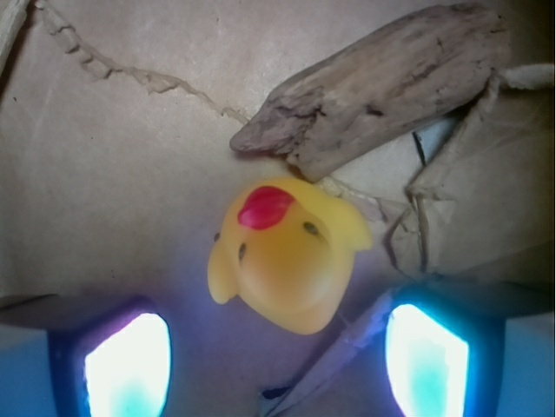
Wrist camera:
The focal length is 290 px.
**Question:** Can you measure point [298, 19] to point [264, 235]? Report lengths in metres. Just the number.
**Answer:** 0.050

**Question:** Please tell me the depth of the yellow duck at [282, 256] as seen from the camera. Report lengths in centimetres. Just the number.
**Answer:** 5.0

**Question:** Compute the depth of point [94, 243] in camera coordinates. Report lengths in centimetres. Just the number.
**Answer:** 6.9

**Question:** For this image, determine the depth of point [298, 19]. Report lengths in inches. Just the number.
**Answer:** 2.5

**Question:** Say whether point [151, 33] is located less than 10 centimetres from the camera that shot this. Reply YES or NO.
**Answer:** YES

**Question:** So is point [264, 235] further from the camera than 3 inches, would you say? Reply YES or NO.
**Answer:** NO

